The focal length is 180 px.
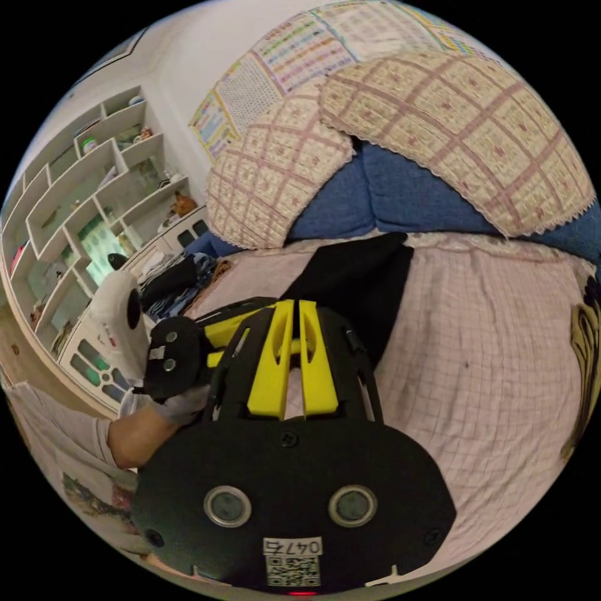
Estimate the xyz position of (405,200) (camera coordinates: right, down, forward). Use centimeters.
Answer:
(30.0, -29.8, 40.0)

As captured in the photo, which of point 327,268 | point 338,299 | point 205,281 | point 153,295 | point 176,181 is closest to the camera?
point 338,299

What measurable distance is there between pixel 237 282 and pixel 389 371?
0.659 meters

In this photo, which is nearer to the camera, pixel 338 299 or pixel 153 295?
pixel 338 299

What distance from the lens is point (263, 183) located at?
643 millimetres

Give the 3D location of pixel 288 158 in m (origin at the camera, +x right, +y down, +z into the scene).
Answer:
(-0.046, -0.554, 0.532)

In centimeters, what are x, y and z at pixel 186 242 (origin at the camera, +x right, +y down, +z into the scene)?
(-109.5, -59.4, 142.3)

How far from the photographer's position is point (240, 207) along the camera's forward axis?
0.790 meters

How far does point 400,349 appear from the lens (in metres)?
0.258

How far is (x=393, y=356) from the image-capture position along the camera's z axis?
0.255 metres

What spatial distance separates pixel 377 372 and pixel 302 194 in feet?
1.994

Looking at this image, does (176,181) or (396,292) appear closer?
(396,292)

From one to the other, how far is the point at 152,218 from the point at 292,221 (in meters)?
1.972

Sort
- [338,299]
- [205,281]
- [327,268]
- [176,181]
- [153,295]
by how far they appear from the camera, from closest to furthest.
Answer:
[338,299] < [327,268] < [153,295] < [205,281] < [176,181]

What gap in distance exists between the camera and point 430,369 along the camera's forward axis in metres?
0.212

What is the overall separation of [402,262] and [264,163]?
676 mm

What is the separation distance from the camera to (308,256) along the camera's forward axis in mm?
604

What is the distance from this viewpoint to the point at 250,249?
0.930 meters

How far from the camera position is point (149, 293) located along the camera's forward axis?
0.680m

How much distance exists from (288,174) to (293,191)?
80mm

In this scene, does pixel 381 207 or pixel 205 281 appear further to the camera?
pixel 205 281

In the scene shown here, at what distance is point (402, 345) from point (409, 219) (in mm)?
395

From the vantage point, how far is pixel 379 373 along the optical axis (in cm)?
24.7
